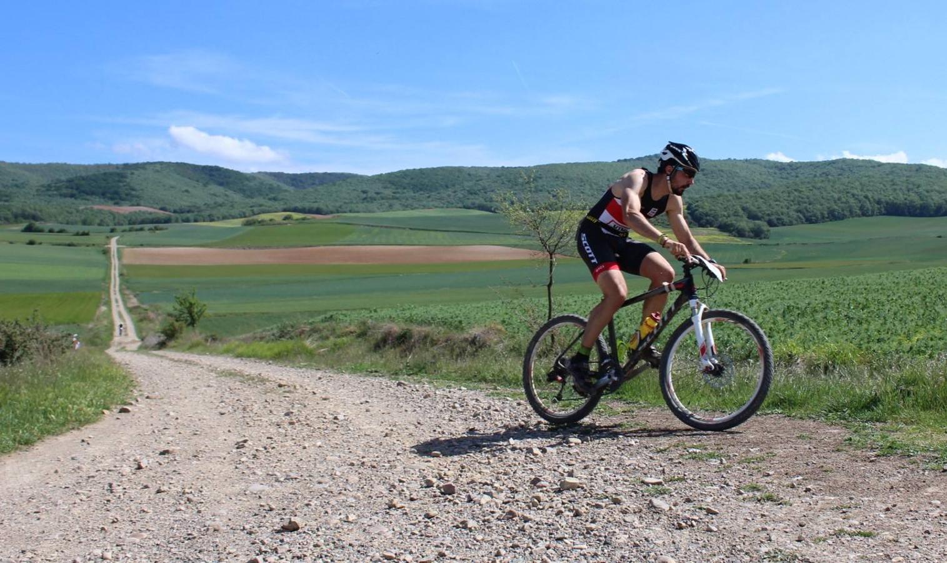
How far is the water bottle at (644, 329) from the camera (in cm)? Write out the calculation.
Edges: (658, 312), (630, 350)
True size ≈ 38.1 cm
Size in pixels = √((658 − 630)² + (350 − 312)²) = 47 px
Focal length ≈ 760 px
Depth = focal length × true size ÷ size in pixels = 760 × 38.1 ÷ 47 = 616.1 cm
